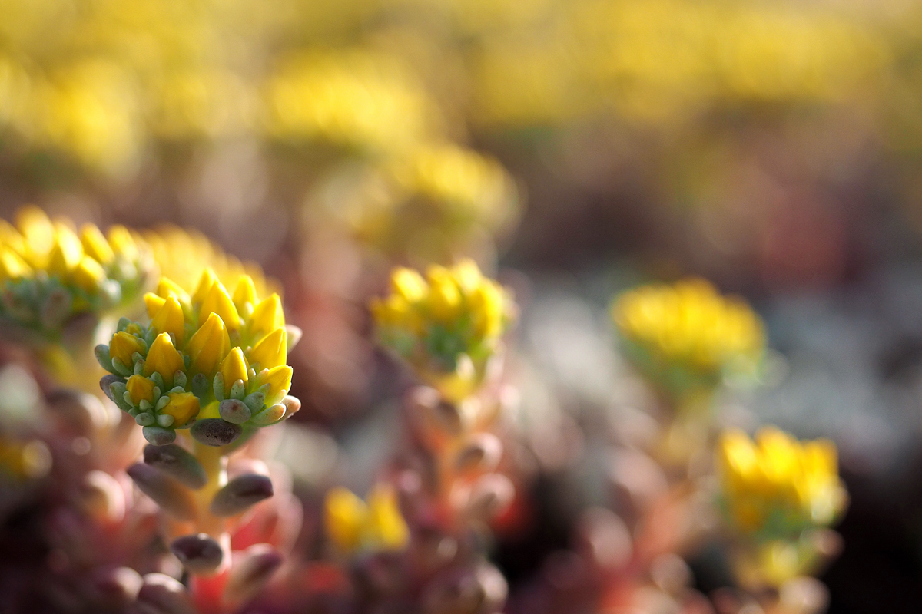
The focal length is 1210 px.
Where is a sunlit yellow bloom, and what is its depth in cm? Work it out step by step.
Location: (688, 328)
Edge pixels: (613, 315), (764, 343)
Span in pixels = √((764 - 613)² + (343 - 315)²) = 154 px
Actual span ≈ 2.2 cm
Distance from the camera = focal length · actual span / span in pixels = 1210 · 2.2 / 154 = 17.3 cm
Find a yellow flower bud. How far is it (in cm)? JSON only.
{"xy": [345, 518], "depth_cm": 15.5}
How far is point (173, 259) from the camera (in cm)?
15.9
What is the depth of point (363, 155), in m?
0.219
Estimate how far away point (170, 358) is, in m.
0.121
